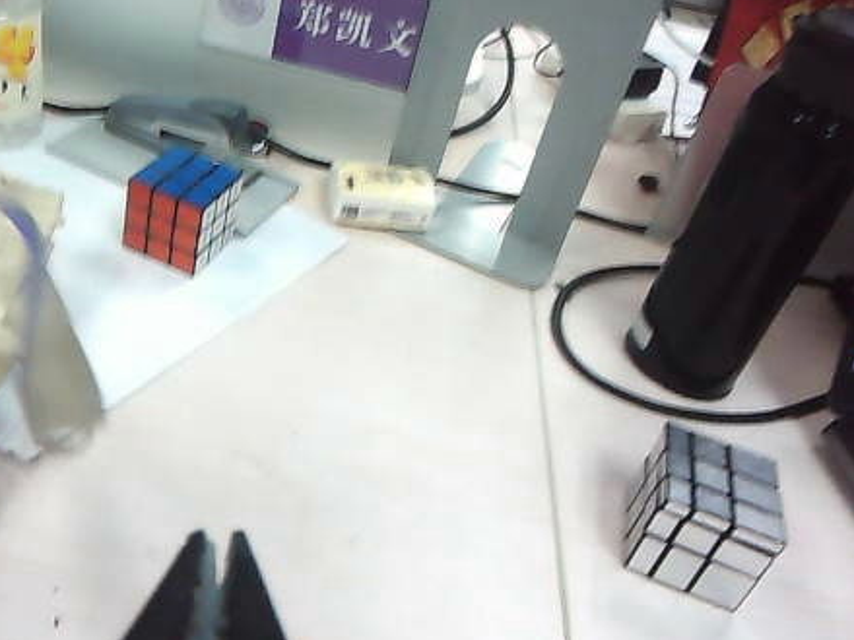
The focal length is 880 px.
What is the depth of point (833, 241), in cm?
71.3
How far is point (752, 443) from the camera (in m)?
0.564
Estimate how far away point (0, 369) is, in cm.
47.5
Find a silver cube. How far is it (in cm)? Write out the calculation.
Location: (705, 514)
Opposite edges: (680, 591), (737, 447)
Apparent span = √((737 − 680)² + (591 − 447)²) = 155 px
Physical span ≈ 8.0 cm
Distance from the camera = focal length × physical span ÷ apparent span = 880 × 8.0 ÷ 155 = 45.4 cm
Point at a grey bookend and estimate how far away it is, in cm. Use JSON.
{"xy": [538, 66], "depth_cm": 103.2}
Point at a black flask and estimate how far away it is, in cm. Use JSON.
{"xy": [775, 222], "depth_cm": 52.4}
